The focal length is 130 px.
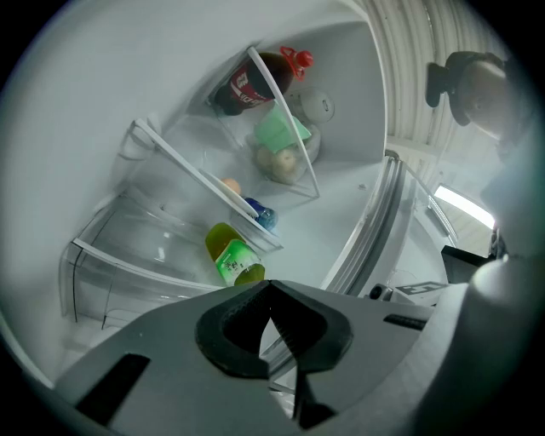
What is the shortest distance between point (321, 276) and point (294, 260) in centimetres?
8.7

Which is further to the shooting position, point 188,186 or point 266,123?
point 188,186

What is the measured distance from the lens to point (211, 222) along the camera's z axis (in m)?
0.491

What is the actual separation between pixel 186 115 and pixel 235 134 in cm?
17.9

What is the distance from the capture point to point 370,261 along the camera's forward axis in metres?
0.257

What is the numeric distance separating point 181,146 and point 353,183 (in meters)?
0.556

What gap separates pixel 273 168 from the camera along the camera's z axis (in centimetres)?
45.2

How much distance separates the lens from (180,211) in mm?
398

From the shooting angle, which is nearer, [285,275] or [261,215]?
[285,275]

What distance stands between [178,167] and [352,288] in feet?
1.940

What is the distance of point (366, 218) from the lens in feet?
1.007

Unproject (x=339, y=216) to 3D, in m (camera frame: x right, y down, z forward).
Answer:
(0.197, -0.004, 0.346)

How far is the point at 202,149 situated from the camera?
1.208 feet

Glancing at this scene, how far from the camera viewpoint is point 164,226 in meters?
0.364

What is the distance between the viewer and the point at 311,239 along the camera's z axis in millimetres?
357

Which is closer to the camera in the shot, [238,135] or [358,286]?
[358,286]

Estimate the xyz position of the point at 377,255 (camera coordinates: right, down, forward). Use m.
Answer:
(0.259, 0.092, 0.255)
